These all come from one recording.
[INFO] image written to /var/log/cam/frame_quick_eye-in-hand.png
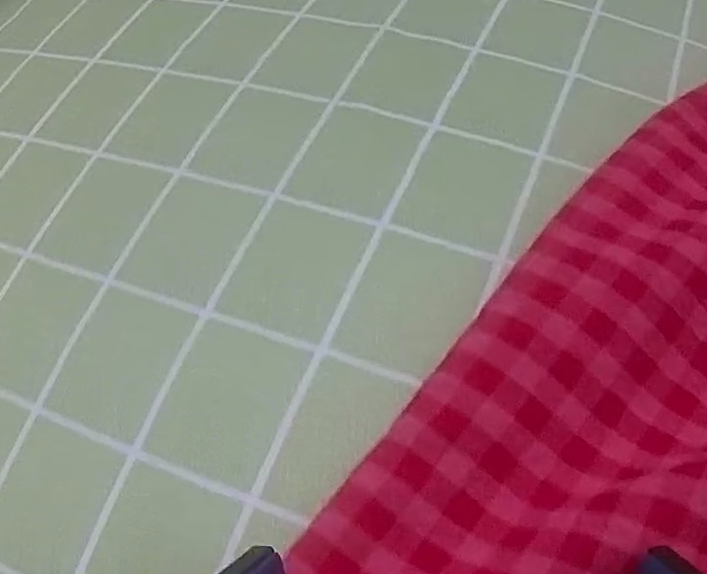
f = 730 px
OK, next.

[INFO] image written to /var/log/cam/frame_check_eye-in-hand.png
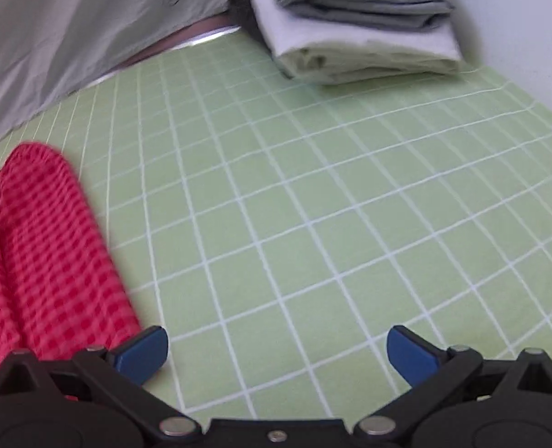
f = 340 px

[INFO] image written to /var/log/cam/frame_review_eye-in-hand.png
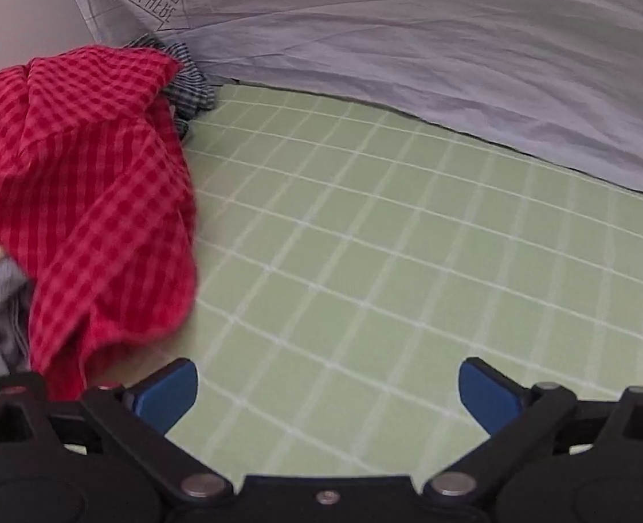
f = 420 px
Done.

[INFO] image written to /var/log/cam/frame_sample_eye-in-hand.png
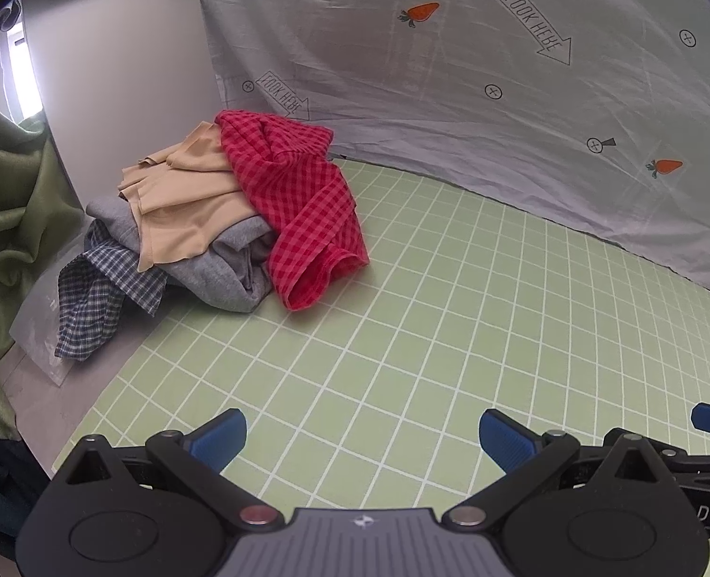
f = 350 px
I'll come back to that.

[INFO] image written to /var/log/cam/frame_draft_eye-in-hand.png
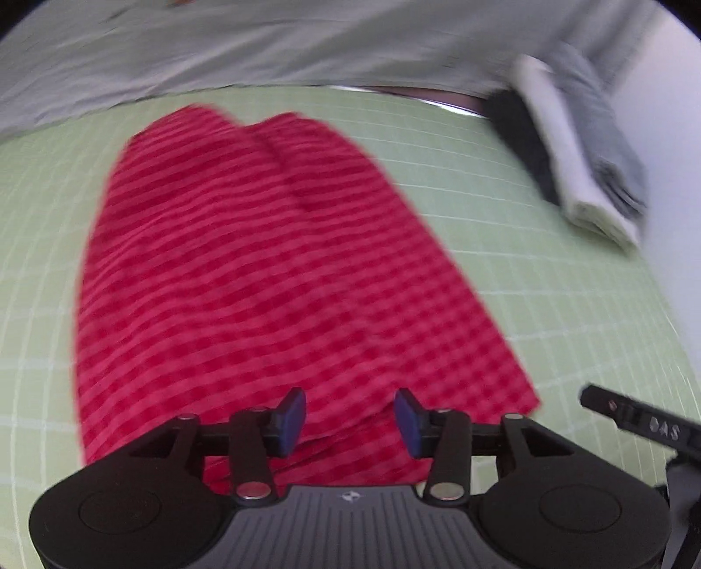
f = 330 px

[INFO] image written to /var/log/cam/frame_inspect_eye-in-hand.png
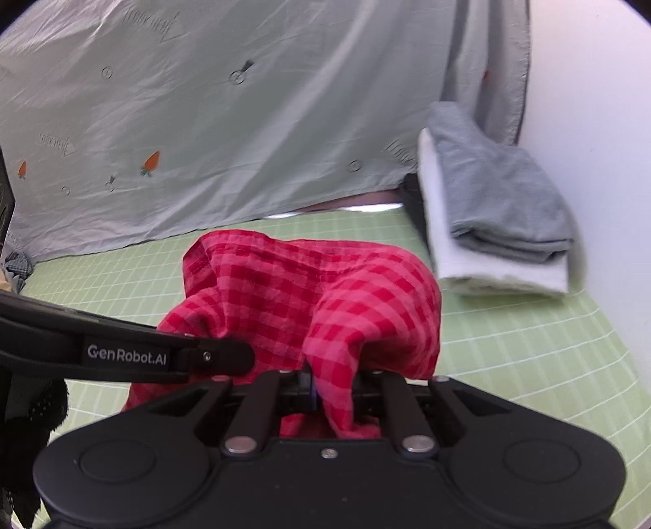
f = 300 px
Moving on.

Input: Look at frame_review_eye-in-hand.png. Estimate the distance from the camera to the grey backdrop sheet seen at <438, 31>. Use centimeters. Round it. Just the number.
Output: 30
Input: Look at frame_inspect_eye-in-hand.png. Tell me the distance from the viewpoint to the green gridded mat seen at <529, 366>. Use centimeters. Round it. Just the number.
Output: 30
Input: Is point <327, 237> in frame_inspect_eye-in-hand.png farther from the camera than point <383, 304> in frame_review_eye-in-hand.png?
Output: Yep
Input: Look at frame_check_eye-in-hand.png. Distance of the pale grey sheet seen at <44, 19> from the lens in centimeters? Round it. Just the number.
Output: 39
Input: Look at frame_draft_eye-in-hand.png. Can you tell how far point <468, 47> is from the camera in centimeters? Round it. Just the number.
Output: 41
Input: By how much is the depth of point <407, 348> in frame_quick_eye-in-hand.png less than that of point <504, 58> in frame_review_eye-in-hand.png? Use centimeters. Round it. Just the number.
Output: 6
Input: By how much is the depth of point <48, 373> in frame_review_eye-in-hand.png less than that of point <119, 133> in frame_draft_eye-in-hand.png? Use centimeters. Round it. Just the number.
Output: 14
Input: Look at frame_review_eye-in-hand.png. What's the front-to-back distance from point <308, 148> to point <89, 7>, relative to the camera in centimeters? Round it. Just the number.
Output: 7
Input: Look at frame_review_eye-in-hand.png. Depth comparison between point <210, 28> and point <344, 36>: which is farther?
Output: point <210, 28>
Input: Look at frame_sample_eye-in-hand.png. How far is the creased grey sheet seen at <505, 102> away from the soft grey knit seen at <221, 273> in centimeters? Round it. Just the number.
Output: 51
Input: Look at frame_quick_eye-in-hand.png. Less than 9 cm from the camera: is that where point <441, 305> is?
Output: Nope
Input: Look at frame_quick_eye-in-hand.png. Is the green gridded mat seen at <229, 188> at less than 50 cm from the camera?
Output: Yep
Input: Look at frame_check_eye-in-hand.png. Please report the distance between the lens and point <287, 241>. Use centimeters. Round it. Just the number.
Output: 23
